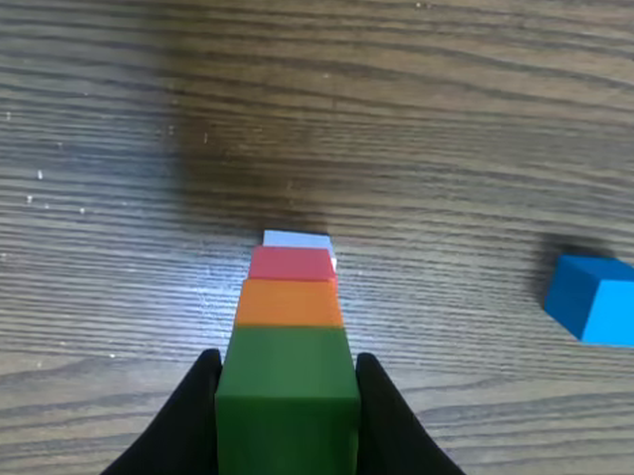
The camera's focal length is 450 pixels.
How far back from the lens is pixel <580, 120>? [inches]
6.9in
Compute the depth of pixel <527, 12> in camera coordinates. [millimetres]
163mm
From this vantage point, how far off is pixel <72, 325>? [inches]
7.1in
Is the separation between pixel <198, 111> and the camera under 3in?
no
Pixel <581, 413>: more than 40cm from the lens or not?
no
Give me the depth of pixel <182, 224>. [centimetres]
17.3cm
